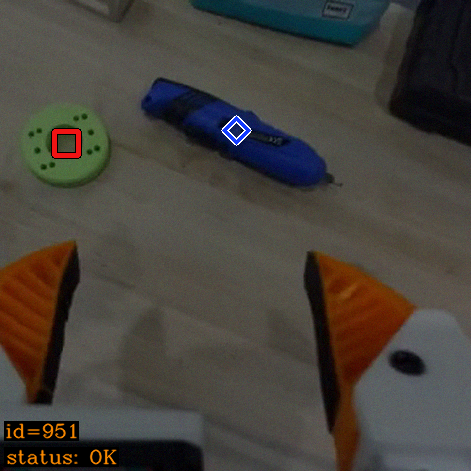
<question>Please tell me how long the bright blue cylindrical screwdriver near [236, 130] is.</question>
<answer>~8.7 in</answer>
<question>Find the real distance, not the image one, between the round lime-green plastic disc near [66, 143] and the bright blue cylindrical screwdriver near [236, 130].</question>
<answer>~7.1 in</answer>
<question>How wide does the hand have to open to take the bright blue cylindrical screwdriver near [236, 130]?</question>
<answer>~2.0 in</answer>
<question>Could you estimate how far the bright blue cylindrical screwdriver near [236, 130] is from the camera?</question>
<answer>~19.3 in</answer>
